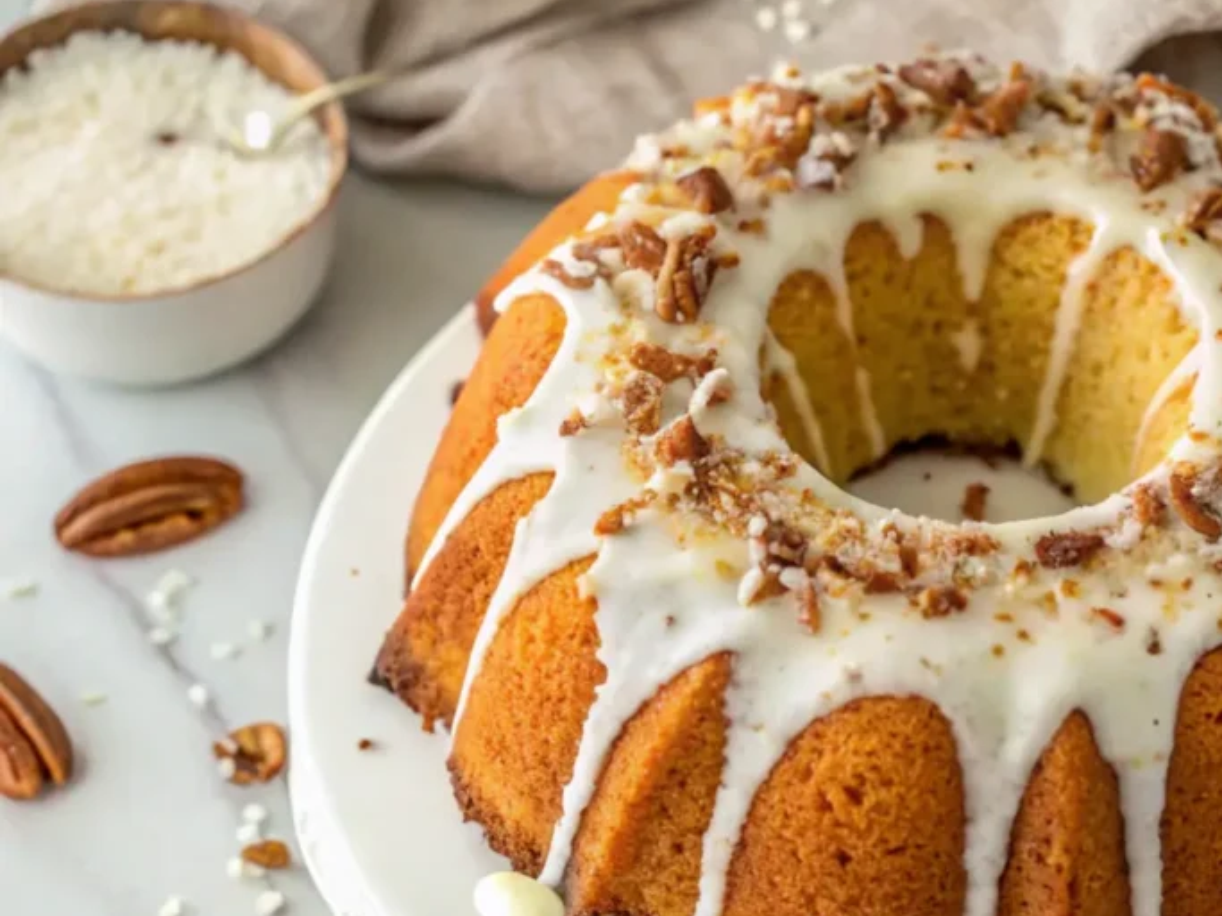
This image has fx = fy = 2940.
The center hole of bundt cake @ (981, 369) lies at roughly fifty-two centimetres from the camera.
The vector from the pecan half @ (151, 507) to the spoon handle @ (326, 97) has a length of nine centimetres.
Based on the photo, the length of the pecan half @ (151, 507) is estimated at four centimetres.
The maximum extent of the center hole of bundt cake @ (981, 369) is roughly seven centimetres.
The range from the camera to the pecan half @ (151, 507) is fifty-eight centimetres.
